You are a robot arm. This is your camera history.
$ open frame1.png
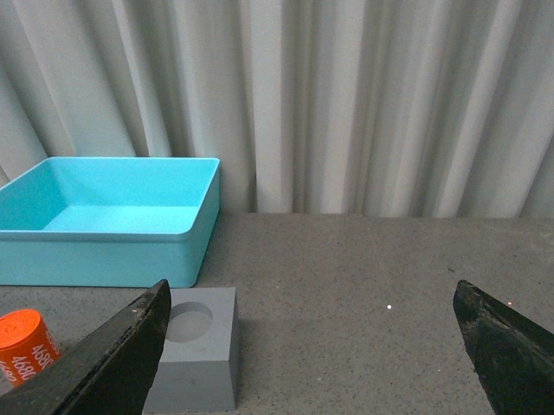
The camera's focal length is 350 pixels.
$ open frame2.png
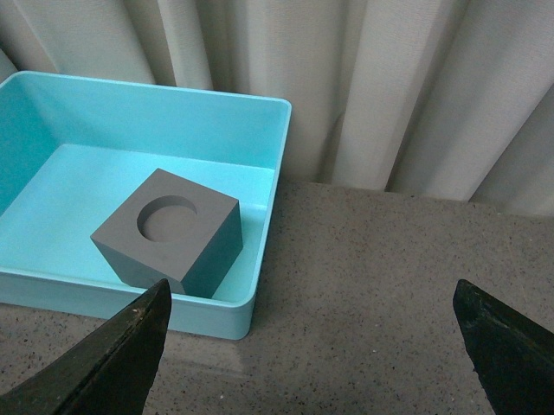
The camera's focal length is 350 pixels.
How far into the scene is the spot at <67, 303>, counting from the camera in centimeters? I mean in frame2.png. 28.5 cm
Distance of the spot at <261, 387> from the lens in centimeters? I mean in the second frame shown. 28.4 cm
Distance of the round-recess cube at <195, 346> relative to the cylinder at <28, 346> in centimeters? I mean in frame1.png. 14.9 cm
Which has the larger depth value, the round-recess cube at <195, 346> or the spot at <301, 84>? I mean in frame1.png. The spot at <301, 84>
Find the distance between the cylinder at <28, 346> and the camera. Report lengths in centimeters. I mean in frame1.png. 30.5 cm
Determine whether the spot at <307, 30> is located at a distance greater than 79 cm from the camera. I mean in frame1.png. No
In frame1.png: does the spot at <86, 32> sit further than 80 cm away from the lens No
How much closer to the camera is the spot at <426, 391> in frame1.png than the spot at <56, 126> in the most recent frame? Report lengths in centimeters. 8.5 cm
